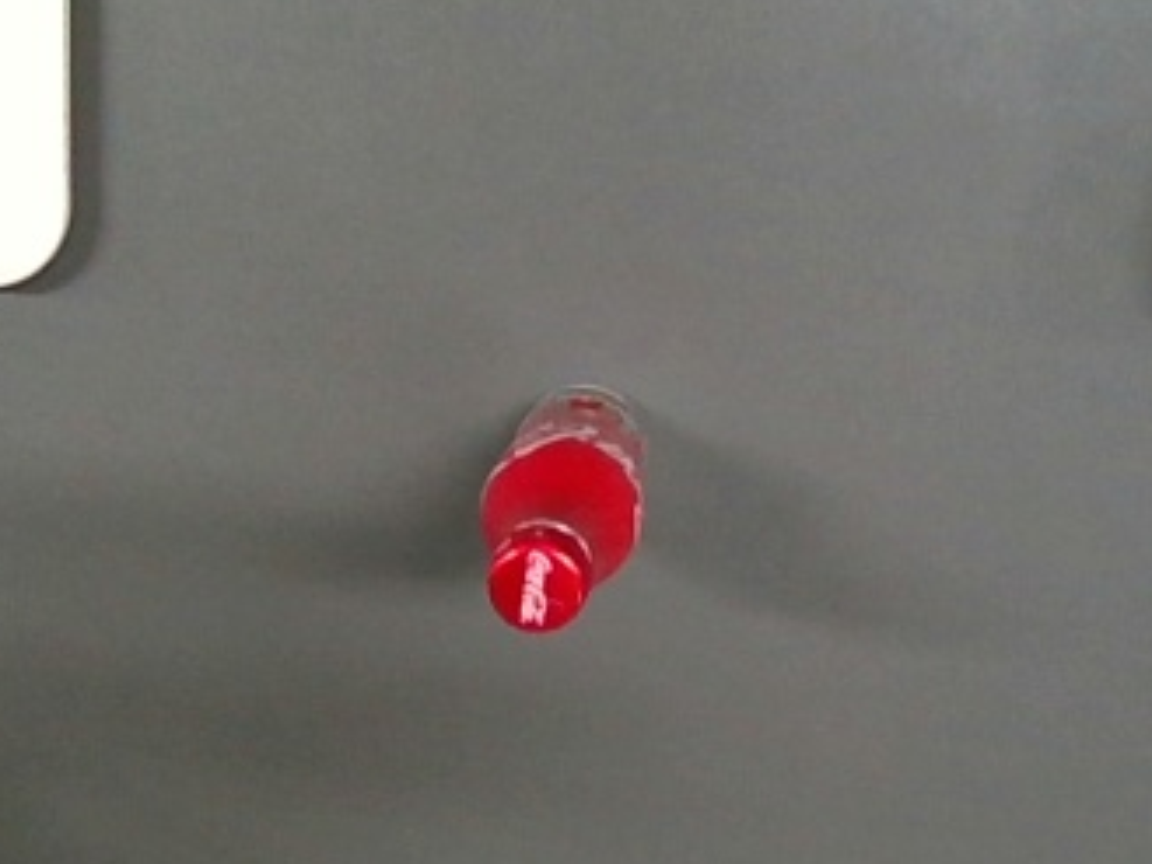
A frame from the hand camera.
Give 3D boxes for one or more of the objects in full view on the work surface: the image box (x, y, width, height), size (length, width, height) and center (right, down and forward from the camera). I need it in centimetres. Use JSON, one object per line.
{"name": "red bottle", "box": [483, 385, 161, 248], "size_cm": [4.3, 4.3, 18.7], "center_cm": [0.0, 1.3, 45.6]}

